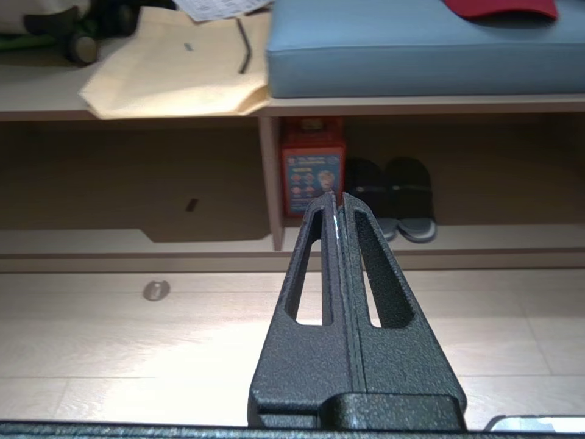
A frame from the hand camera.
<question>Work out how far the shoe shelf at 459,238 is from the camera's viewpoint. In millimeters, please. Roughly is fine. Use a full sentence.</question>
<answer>In this image, the depth of the shoe shelf at 459,238 is roughly 889 mm.</answer>
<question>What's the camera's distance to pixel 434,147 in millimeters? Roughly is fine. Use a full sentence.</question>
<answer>Seen from the camera, pixel 434,147 lies at a depth of 1117 mm.</answer>
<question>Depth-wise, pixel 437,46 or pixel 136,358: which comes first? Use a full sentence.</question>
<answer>Of pixel 437,46 and pixel 136,358, the shallower in depth is pixel 437,46.</answer>
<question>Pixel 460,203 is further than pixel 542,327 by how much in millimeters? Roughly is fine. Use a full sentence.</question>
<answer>Relative to pixel 542,327, pixel 460,203 is further back by 157 mm.</answer>
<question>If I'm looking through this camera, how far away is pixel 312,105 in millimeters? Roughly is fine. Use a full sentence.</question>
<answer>The distance from the camera to pixel 312,105 is 649 mm.</answer>
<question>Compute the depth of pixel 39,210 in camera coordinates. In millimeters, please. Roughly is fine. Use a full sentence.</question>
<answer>The image puts pixel 39,210 at a depth of 1010 mm.</answer>
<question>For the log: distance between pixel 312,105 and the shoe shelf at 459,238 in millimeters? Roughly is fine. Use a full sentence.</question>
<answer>Going straight from pixel 312,105 to the shoe shelf at 459,238 covers 478 mm.</answer>
